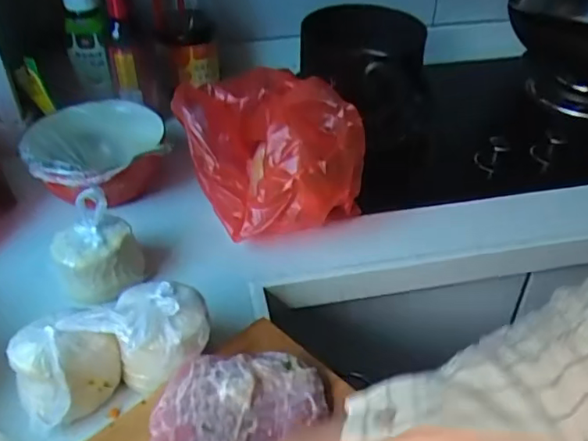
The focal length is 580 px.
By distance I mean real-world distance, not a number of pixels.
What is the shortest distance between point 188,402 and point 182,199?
0.351 meters

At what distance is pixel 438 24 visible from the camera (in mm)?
1168

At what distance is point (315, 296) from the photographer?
67.6 centimetres

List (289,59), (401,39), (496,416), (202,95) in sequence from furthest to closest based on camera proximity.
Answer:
(289,59)
(401,39)
(202,95)
(496,416)

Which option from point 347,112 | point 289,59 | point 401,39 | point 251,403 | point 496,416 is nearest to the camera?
point 496,416

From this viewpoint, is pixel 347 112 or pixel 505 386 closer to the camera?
pixel 505 386

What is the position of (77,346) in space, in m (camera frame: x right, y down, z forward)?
(-0.187, 0.109, 0.506)

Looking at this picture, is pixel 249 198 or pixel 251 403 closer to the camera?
pixel 251 403

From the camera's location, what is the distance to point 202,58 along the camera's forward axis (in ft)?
3.115

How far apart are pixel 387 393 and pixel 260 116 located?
526 mm

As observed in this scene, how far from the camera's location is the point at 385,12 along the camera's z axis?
2.925ft

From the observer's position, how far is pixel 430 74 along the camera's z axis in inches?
40.89

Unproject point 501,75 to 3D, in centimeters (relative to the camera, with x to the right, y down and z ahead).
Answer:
(40.1, -28.0, 111.9)

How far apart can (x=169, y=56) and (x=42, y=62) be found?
10.36 inches

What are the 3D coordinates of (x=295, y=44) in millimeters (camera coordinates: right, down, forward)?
(3, -320, 1060)

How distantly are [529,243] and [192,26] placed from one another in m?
0.603

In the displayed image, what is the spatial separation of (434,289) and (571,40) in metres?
0.427

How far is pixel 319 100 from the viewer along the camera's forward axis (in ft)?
2.415

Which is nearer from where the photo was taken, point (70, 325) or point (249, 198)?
point (70, 325)

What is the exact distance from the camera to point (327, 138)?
72.3 centimetres

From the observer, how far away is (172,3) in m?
0.916

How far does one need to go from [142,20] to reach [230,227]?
39.1cm

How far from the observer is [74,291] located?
605 millimetres
